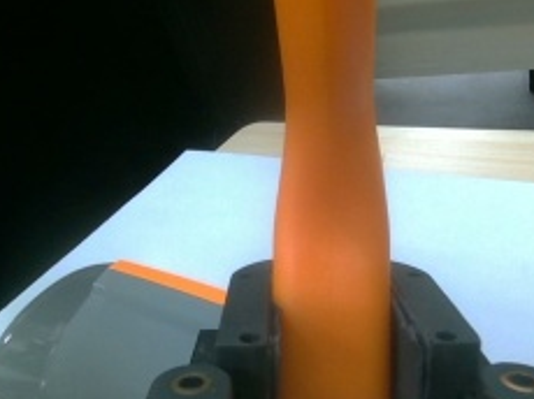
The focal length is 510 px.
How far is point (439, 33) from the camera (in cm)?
135.6
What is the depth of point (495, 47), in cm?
130.9
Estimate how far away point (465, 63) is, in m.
1.380
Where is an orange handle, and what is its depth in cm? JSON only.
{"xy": [330, 228], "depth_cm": 8.4}
